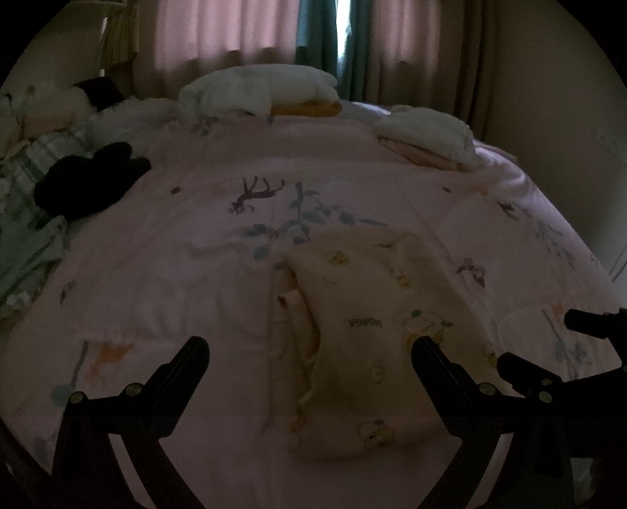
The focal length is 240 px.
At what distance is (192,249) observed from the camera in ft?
0.96

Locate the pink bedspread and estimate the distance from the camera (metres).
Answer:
[188,250], 0.288 metres

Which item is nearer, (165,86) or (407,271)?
(407,271)

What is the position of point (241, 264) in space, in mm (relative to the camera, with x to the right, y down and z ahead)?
(-82, -4, 276)

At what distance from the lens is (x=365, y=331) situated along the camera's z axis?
0.17m

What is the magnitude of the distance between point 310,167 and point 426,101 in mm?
1196

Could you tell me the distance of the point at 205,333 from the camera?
20.5 centimetres

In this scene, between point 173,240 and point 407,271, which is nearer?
point 407,271

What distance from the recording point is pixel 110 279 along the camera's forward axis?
237 millimetres

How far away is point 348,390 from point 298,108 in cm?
74.7

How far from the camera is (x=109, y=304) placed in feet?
0.69

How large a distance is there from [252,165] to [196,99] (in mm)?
345

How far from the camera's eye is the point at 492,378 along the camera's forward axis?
139mm

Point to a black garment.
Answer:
(90, 183)

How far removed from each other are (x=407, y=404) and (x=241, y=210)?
1.129 feet

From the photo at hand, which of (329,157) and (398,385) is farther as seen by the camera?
(329,157)

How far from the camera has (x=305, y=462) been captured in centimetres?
12.8

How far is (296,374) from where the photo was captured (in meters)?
0.18

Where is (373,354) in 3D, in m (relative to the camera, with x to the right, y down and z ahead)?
(0.044, 0.063, 0.162)
